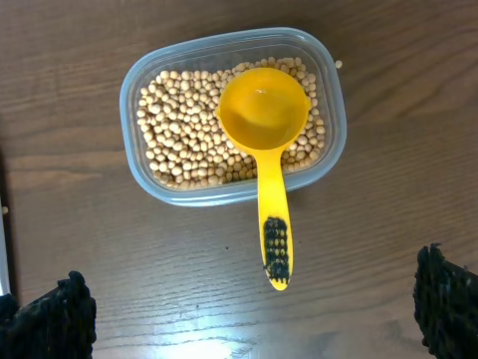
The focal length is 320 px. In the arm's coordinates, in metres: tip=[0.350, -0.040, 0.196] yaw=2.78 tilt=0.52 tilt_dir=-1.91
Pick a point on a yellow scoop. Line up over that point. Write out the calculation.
Yellow scoop: at (263, 104)
Spot straight below the gripper: (245, 236)
Gap right in the picture ≈ 0.014 m
Gap up in the picture ≈ 0.106 m
Picture right, in the arm's axes = (cos(yaw), sin(yaw)) = (cos(2.78), sin(2.78)) = (-0.935, 0.354)
Picture up, in the arm's axes = (-sin(yaw), cos(yaw)) = (-0.354, -0.935)
Move = gap right × picture right + gap up × picture up = 0.014 × (-0.935, 0.354) + 0.106 × (-0.354, -0.935) = (-0.051, -0.094) m
New position = tip + move = (0.350, -0.040) + (-0.051, -0.094) = (0.299, -0.134) m
Distance to move = √((-0.051)² + (-0.094)²) = 0.107 m
Lined up already (within 0.02 m)? 0.107 ≥ 0.02, so no
